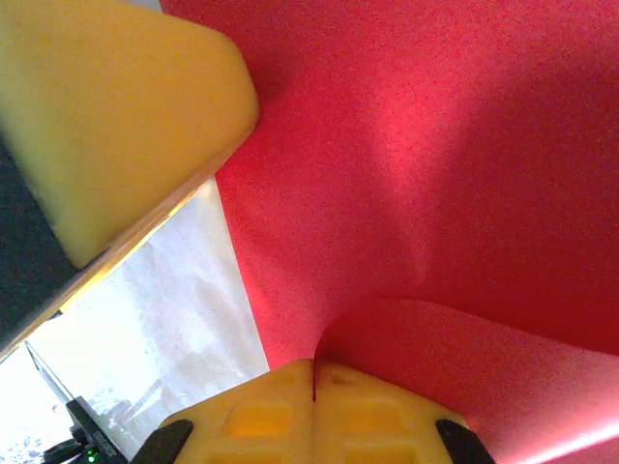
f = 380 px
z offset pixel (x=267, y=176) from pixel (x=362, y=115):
20 millimeters
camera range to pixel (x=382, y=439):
59 millimeters
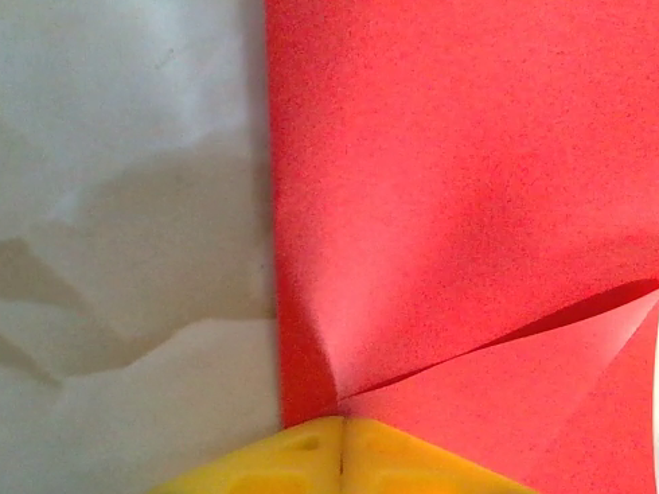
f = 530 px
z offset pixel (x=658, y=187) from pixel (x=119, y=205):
47 millimeters
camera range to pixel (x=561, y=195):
98 millimeters
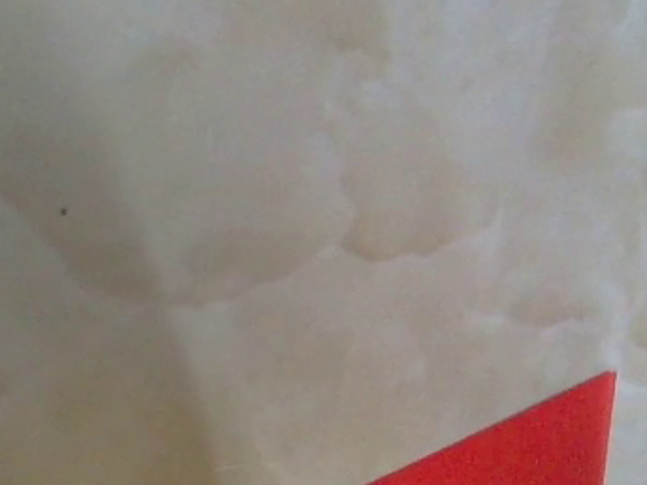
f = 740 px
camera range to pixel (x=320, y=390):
93 millimeters
